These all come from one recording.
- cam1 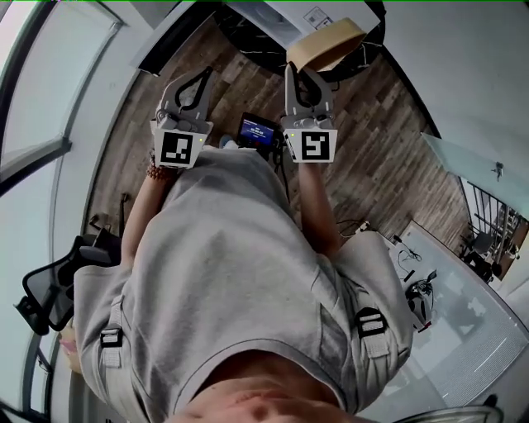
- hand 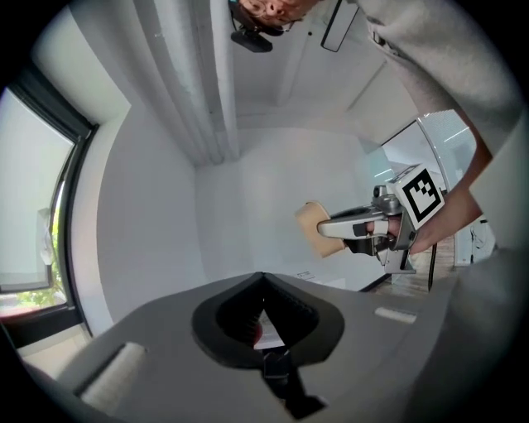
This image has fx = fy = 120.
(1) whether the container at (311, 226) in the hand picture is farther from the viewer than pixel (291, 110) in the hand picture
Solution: no
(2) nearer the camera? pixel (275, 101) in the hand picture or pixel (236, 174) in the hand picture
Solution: pixel (236, 174) in the hand picture
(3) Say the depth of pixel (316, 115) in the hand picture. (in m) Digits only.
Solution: 1.52
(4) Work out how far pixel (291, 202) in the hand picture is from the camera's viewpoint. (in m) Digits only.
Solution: 1.27
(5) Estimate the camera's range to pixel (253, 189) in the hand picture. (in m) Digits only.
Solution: 1.26
